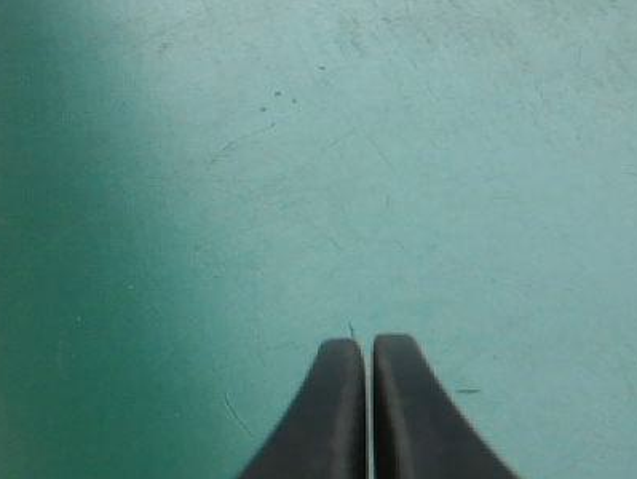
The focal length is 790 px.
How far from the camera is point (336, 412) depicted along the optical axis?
0.094m

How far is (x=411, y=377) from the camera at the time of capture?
0.102 meters

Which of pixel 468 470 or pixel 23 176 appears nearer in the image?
pixel 468 470

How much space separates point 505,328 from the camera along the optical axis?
321 millimetres

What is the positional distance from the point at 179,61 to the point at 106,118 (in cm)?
5.5

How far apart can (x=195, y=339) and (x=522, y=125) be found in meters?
0.191

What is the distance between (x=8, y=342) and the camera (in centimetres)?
33.7

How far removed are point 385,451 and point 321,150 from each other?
30.3cm

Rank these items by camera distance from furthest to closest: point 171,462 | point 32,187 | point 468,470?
point 32,187 > point 171,462 > point 468,470

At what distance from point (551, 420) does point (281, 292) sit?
12.0 centimetres

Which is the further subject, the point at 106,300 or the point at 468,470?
the point at 106,300

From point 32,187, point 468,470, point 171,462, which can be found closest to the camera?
point 468,470

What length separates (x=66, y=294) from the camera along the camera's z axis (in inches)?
13.76

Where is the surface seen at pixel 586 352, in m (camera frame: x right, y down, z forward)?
(0.106, 0.044, 0.311)

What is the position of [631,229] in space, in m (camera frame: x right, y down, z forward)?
(0.139, -0.005, 0.345)

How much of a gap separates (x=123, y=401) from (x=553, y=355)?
16.9 centimetres

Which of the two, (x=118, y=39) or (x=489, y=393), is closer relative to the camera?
(x=489, y=393)

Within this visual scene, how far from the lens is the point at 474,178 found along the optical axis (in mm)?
371

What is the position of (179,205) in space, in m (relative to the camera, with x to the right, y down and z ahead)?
(-0.065, -0.016, 0.376)

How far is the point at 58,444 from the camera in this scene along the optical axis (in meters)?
0.308

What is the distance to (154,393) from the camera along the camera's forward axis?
31.7cm

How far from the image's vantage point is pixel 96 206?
379 mm
